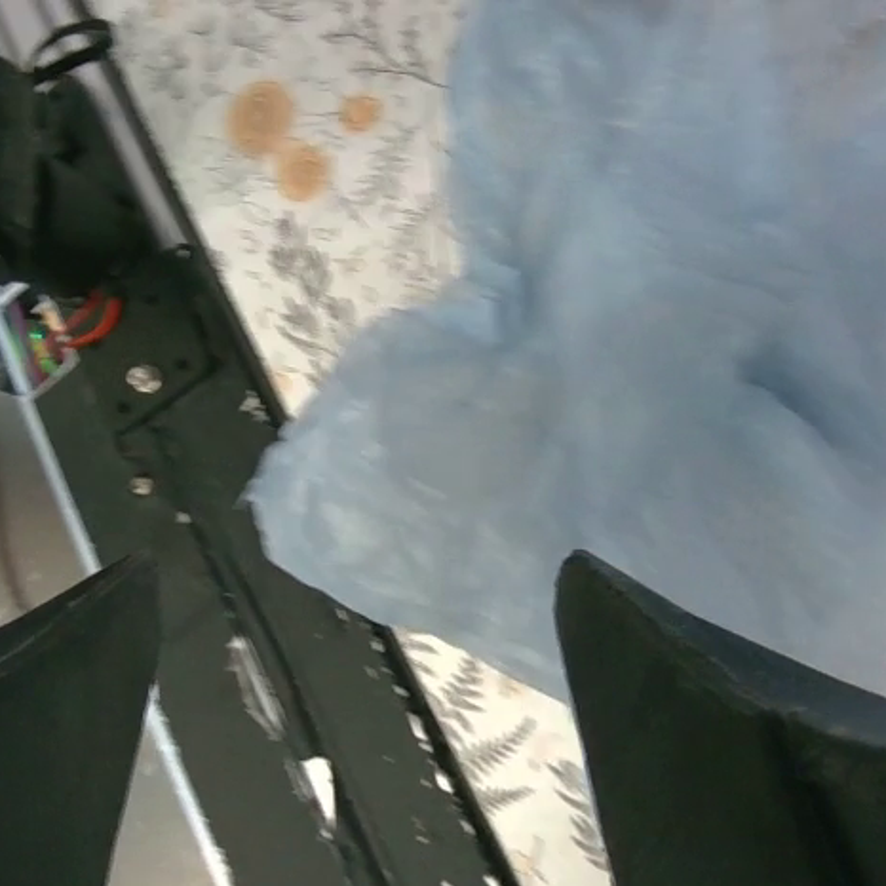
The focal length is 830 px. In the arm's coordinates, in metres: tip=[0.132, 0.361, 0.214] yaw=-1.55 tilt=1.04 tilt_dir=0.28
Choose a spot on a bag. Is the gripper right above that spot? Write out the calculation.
Bag: pixel (727, 305)
Where the gripper would land: (565, 560)
Error right in the picture: about 0.065 m
Error up in the picture: about 0.095 m
Picture right, in the arm's axes = (cos(yaw), sin(yaw)) = (cos(-1.55), sin(-1.55)) = (0.021, -1.000)
Picture up, in the arm's axes = (-sin(yaw), cos(yaw)) = (1.000, 0.021)
Move = error right * picture right + error up * picture up = 0.065 * (0.021, -1.000) + 0.095 * (1.000, 0.021) = (0.096, -0.063) m
Target = tip + move = (0.132, 0.361) + (0.096, -0.063) = (0.228, 0.298) m
Distance to move = sqrt(0.096^2 + (-0.063)^2) = 0.115 m
Lined up (within 0.02 m)? 0.115 >= 0.02, so no
